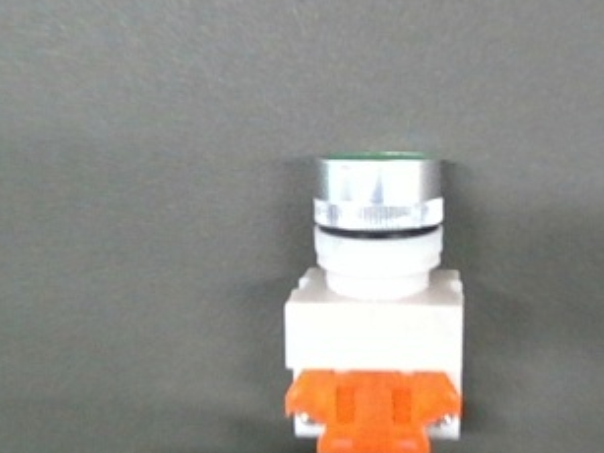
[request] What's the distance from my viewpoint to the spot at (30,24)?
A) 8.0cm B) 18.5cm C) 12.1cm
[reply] B) 18.5cm
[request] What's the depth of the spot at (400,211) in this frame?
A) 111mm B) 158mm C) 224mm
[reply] B) 158mm
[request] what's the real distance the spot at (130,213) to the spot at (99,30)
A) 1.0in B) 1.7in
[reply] B) 1.7in
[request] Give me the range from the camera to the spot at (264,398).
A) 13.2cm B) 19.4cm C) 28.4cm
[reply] B) 19.4cm
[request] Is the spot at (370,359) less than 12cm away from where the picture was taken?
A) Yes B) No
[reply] B) No
